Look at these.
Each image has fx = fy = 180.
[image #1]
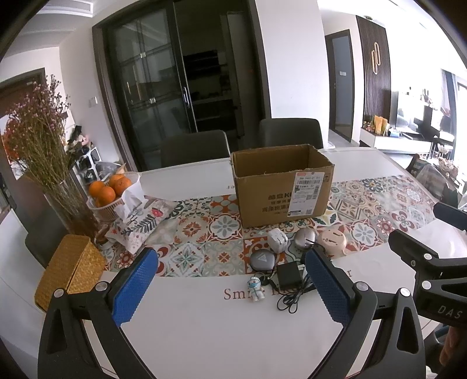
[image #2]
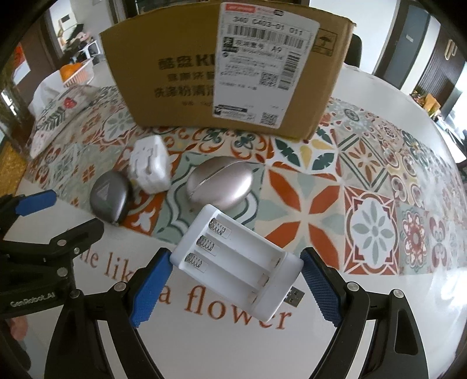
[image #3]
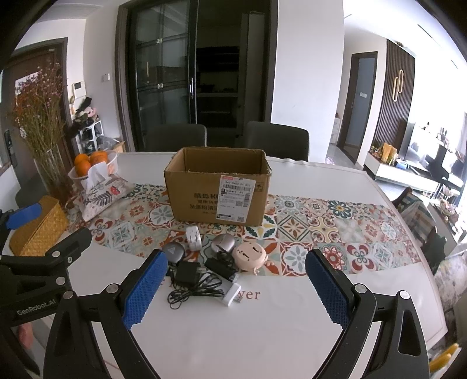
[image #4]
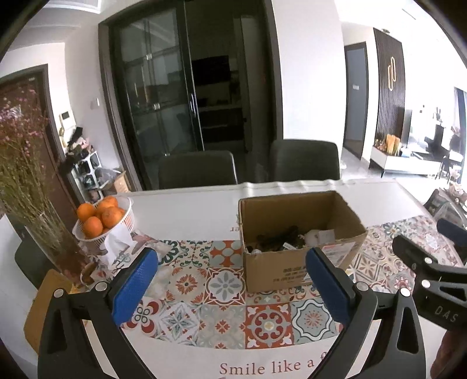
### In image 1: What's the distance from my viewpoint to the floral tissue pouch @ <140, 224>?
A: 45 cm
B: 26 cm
A

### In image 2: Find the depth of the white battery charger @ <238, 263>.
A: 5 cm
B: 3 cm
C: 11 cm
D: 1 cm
C

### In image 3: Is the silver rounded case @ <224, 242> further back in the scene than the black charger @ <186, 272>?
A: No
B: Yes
B

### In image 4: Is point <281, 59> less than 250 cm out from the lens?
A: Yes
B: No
A

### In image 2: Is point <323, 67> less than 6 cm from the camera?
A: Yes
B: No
B

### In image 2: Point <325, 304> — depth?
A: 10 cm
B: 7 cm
B

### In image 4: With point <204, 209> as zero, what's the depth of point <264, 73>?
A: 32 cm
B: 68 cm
B

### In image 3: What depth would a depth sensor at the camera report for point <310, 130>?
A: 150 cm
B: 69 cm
A

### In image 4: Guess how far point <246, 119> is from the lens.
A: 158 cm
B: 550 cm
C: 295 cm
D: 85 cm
A

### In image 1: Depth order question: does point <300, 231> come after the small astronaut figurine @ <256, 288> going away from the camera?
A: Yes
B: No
A

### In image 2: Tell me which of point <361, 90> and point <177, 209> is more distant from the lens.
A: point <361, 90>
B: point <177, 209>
A

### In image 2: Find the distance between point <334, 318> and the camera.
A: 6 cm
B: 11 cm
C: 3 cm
A

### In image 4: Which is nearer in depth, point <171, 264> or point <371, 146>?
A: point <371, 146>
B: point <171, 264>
B

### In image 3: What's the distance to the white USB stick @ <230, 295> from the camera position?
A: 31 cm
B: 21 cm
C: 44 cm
A

